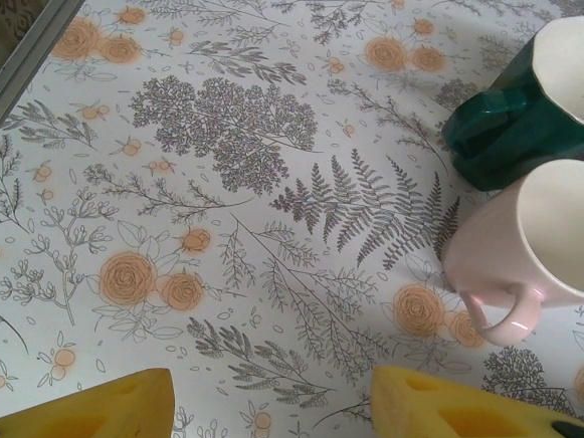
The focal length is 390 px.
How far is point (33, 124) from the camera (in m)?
0.311
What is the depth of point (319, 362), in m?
0.276
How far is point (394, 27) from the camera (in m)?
0.376
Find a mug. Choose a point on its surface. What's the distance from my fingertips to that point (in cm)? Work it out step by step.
Where the fingertips would meet: pixel (273, 384), depth ≈ 9.4 cm
Mug: pixel (516, 255), depth ≈ 21.0 cm
Ahead = object depth - fingertip depth = 21.0 - 9.4 = 11.6 cm
Right of the fingertips ≈ 13.3 cm
Down from the fingertips ≈ -2.7 cm
Straight-line distance = sqrt(ahead^2 + right^2 + down^2) = sqrt(11.6^2 + 13.3^2 + (-2.7)^2) = 17.9 cm
